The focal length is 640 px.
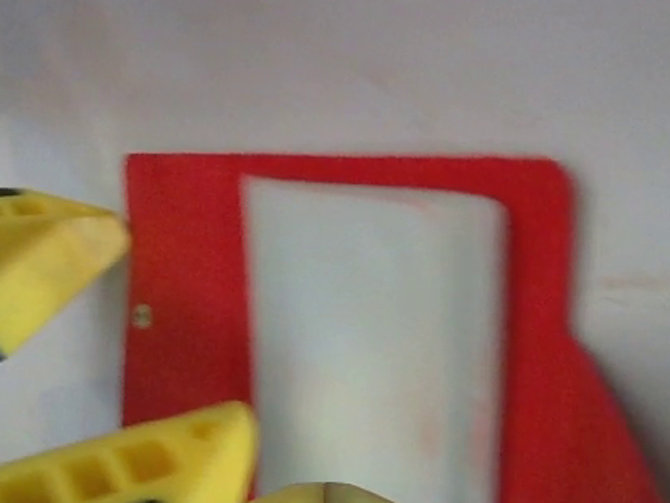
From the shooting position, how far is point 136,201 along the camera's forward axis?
8.34 inches

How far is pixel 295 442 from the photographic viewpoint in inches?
6.63

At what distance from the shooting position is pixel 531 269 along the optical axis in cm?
11.2

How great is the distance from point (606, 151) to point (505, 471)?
2.45 inches

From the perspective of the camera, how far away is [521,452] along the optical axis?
4.65 inches

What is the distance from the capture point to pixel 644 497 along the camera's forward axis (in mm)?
101

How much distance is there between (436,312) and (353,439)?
4.3cm

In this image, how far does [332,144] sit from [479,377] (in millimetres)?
60

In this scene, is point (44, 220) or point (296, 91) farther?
point (44, 220)

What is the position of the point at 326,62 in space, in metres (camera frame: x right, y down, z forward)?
(-0.002, -0.042, 0.143)

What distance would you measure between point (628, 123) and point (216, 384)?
5.36 inches

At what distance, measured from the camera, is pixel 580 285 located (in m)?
0.107

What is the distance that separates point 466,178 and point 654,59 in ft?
0.119

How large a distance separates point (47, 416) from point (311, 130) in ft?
0.818

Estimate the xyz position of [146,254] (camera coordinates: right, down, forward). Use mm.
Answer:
(-63, 1, 211)

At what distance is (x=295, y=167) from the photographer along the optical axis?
0.503 feet

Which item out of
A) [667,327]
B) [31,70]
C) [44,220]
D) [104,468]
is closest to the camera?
[667,327]

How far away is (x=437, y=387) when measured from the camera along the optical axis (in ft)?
0.431

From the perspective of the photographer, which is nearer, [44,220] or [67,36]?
[44,220]

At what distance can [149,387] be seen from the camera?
0.711 feet

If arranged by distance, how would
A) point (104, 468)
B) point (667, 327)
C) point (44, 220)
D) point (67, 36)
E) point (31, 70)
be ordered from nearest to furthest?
1. point (667, 327)
2. point (104, 468)
3. point (44, 220)
4. point (67, 36)
5. point (31, 70)

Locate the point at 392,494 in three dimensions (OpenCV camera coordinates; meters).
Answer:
(0.013, 0.056, 0.145)

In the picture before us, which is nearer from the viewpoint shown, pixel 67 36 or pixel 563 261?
pixel 563 261
